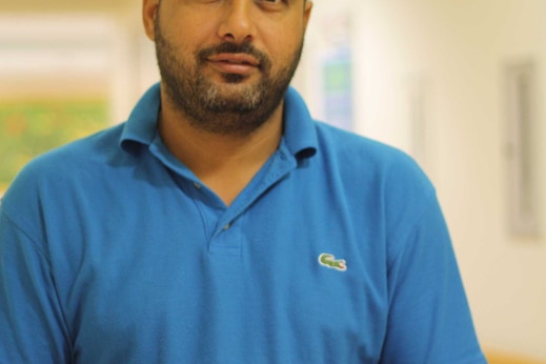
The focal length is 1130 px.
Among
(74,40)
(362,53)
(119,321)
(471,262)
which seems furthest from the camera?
(74,40)

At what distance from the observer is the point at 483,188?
425 cm

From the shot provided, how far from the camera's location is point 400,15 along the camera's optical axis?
4829 millimetres

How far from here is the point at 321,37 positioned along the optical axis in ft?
18.5

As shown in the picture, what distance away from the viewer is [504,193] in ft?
13.4

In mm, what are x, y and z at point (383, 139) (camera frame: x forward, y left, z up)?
(5103, -497, 192)

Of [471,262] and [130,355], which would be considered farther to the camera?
[471,262]

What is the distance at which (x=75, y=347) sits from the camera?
4.94 ft

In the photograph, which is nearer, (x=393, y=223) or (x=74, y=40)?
(x=393, y=223)

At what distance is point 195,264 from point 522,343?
272 centimetres

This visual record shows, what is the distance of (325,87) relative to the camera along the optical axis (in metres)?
5.59

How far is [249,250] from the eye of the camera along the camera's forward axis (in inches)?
60.6

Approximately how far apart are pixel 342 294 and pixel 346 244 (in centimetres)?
7

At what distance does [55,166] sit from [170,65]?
0.22 metres

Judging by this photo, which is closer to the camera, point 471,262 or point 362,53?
point 471,262

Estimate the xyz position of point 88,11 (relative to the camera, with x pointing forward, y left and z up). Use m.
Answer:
(9.21, 1.51, 1.41)

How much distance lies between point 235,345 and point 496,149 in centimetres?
283

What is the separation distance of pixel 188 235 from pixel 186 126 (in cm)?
18

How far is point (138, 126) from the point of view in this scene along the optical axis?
165cm

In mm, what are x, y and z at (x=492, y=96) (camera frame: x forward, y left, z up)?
(4162, -806, 315)

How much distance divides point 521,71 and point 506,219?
0.54 m

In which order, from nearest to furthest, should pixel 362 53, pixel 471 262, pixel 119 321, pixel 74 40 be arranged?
pixel 119 321 < pixel 471 262 < pixel 362 53 < pixel 74 40

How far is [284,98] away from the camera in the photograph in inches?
68.1
